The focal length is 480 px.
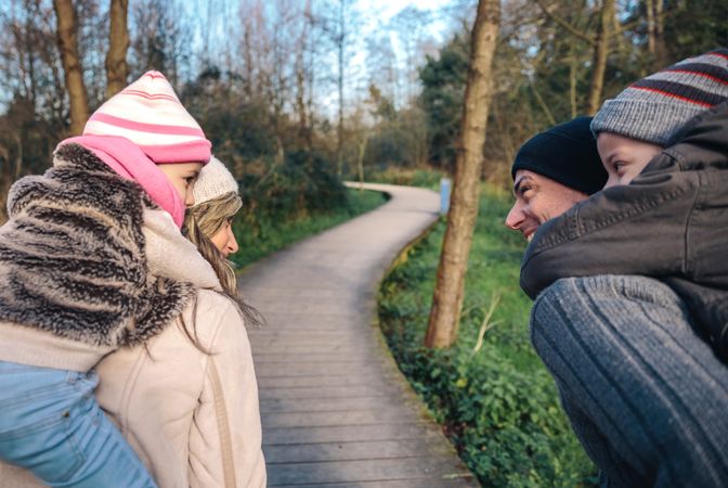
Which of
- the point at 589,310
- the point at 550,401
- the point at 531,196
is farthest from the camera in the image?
the point at 550,401

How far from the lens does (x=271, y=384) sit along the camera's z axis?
4.21m

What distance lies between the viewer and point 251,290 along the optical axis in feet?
24.1

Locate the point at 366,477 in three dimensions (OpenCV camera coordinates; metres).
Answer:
(0.02, 1.41, 2.91)

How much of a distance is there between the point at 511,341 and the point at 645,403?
21.3 ft

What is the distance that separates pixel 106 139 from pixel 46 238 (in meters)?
0.31

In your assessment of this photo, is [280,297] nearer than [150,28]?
Yes

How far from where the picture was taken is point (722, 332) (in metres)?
0.63

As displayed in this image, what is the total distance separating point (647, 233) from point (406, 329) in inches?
251

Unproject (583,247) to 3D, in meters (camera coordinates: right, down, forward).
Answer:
(0.35, 0.01, 0.77)

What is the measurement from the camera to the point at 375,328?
5.84 meters

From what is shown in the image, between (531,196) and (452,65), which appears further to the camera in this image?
(452,65)

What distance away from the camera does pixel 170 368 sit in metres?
1.18

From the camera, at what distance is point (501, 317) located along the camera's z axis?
8.05 meters

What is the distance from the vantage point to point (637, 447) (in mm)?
641

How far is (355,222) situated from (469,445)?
39.1 ft

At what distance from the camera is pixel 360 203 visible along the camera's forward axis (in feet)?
69.3

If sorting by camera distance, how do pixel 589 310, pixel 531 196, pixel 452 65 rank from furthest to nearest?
pixel 452 65 > pixel 531 196 > pixel 589 310

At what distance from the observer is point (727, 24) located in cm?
1134

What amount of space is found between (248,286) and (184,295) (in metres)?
6.50

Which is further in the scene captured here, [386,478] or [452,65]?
[452,65]

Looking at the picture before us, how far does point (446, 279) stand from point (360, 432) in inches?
85.2

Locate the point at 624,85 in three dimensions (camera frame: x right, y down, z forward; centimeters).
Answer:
(659, -401, 1220)
